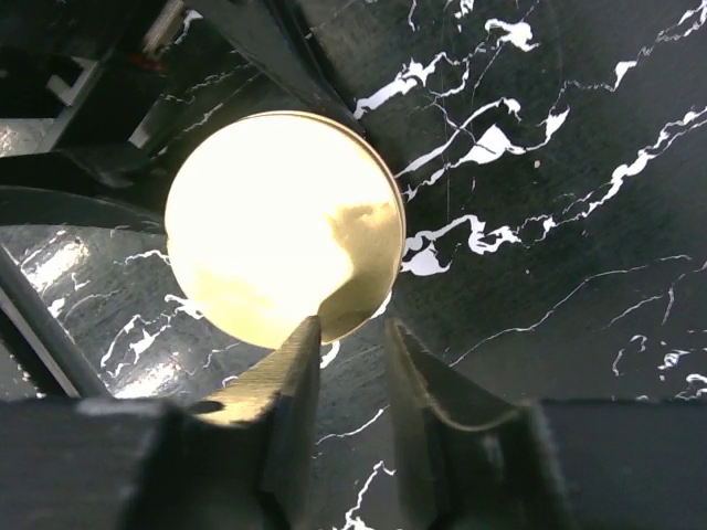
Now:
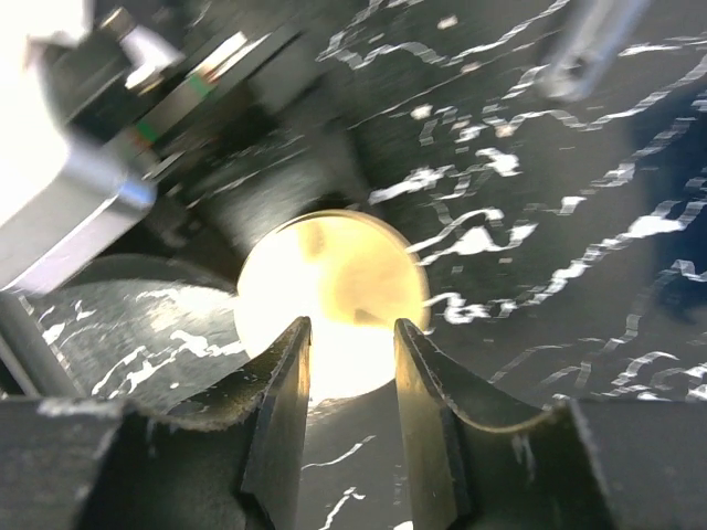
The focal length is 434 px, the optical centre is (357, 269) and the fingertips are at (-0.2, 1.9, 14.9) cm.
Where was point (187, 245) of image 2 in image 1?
[129, 187]
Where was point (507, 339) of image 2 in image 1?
[554, 268]
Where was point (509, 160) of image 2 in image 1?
[524, 30]
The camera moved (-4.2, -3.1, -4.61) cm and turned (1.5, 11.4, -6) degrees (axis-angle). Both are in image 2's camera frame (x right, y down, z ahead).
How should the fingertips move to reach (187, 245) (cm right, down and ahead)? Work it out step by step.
Same point in image 1: (129, 187)
Lens distortion: small
With the camera's turn undone = (129, 187) rotated by (-1.5, -11.4, 6) degrees = (17, 157)
Shift in x = 17 - 187 = -170 px
Pixels from centre = 17 - 357 = -340 px
Depth = (focal length × move right - pixels from centre × move ahead) / shift = (434 × (-4.2) - (-340) × (-4.61)) / (-170) = (-1822.8 - 1567.4) / (-170) = -3390.2 / (-170) = 19.9 cm
Right of the camera = (x - centre x) × depth / focal length = (187 - 357) × 19.9 / 434 = -7.8 cm
Down from the camera = (y - centre y) × depth / focal length = (245 - 269) × 19.9 / 434 = -1.1 cm
From the fingertips = (right, down, depth) - fingertips = (-7.8, -1.1, 19.9) - (-0.2, 1.9, 14.9) = (-7.6, -3.0, 5.0) cm
If I closed now, would that point be between the fingertips? no
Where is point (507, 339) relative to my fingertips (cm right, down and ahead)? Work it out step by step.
Same point in image 1: (554, 268)
Lens distortion: small
With the camera's turn undone = (554, 268) rotated by (-1.5, -11.4, 6) degrees = (456, 294)
Shift in x = 456 - 507 = -51 px
Pixels from centre = 456 - 357 = 99 px
Depth = (focal length × move right - pixels from centre × move ahead) / shift = (434 × (-4.2) - 99 × (-4.61)) / (-51) = (-1822.8 - (-456.39)) / (-51) = -1366.41 / (-51) = 26.8 cm
Right of the camera = (x - centre x) × depth / focal length = (507 - 357) × 26.8 / 434 = 9.3 cm
Down from the camera = (y - centre y) × depth / focal length = (339 - 269) × 26.8 / 434 = 4.3 cm
From the fingertips = (right, down, depth) - fingertips = (9.3, 4.3, 26.8) - (-0.2, 1.9, 14.9) = (9.5, 2.4, 11.9) cm
If I closed now, would that point be between the fingertips? no
